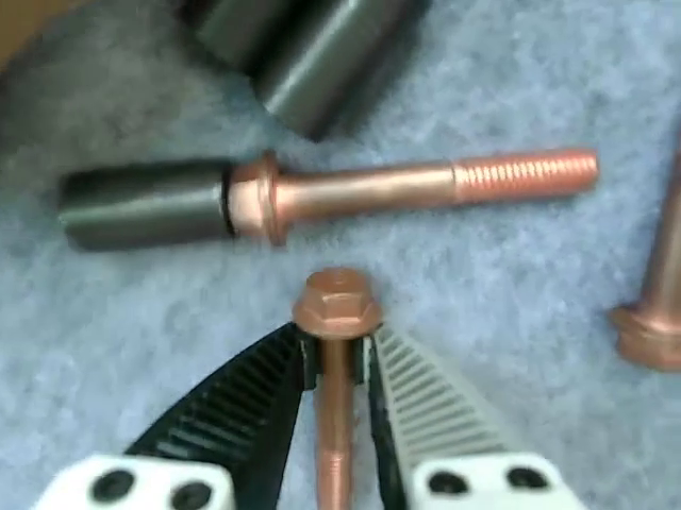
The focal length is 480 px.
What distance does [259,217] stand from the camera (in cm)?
9.3

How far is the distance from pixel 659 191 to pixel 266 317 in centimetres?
9.2

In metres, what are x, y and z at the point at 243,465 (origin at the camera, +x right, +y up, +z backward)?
(-0.016, -0.035, -0.080)

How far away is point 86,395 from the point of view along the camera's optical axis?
12.9cm

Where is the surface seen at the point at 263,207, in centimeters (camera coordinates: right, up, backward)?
(-1.5, 0.9, -9.2)

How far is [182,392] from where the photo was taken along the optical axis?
0.419 feet

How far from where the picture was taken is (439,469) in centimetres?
7.4

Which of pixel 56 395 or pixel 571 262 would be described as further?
pixel 56 395

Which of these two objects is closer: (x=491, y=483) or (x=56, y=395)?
(x=491, y=483)

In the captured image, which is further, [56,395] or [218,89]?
[56,395]

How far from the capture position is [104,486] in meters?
0.072

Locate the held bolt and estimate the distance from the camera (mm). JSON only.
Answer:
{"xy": [336, 307], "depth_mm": 105}

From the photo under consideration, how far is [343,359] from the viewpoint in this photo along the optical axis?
0.114 metres

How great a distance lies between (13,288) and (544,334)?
0.427 feet

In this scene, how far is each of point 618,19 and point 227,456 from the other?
0.107 meters

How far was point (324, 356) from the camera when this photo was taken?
0.115 m

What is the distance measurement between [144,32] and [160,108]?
0.015 meters

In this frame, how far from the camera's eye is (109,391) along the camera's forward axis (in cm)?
12.9
